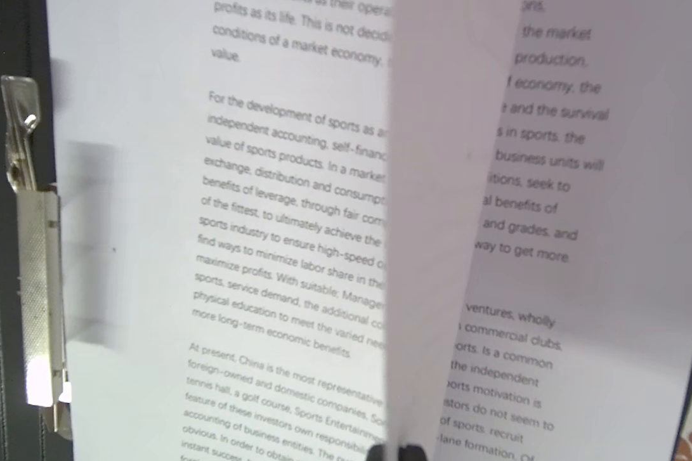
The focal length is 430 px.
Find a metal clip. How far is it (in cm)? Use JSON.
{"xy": [49, 390], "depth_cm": 14.2}
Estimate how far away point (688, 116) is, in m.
0.11
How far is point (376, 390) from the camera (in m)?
0.14
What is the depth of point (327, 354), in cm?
14.6
